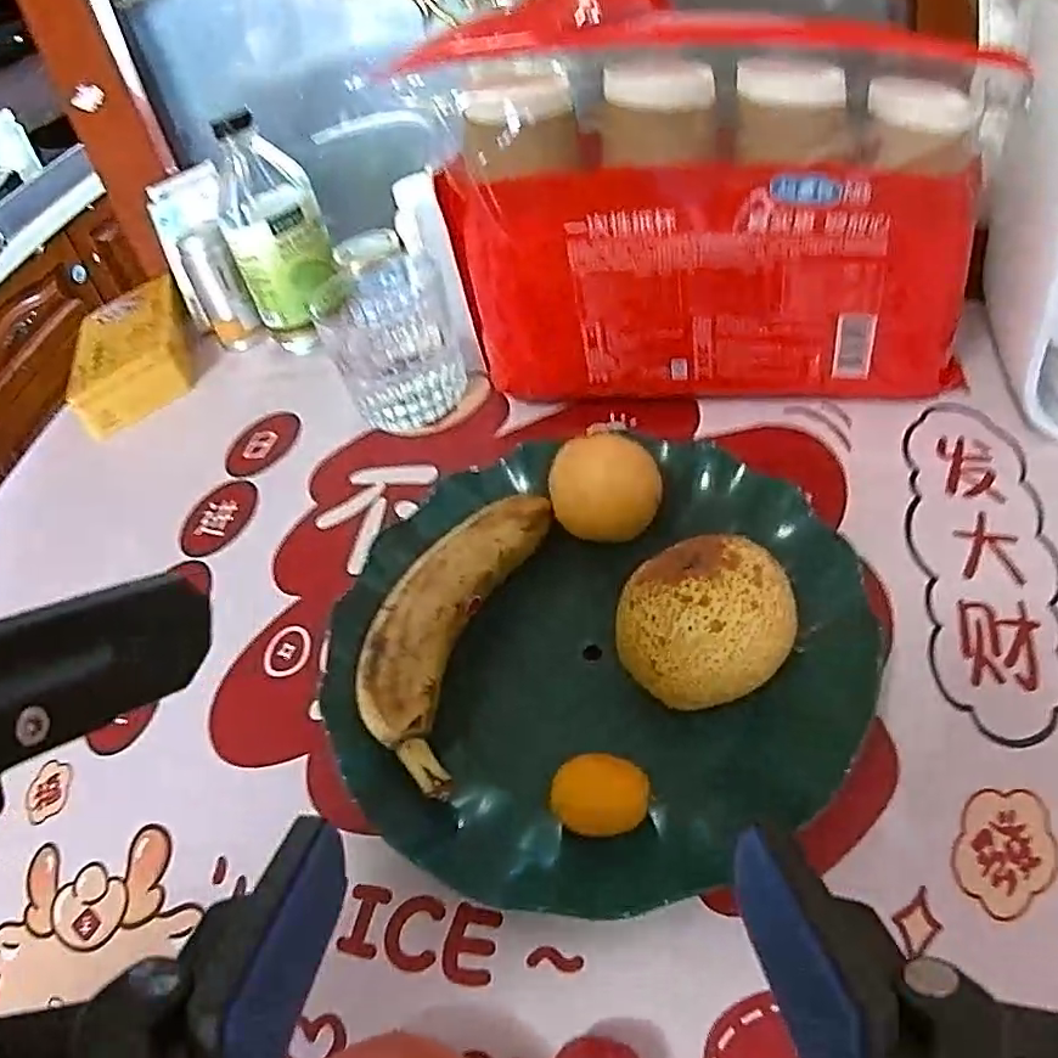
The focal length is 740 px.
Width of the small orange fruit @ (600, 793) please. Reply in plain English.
1.4 inches
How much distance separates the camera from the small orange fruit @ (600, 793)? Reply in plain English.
That's 10.1 inches.
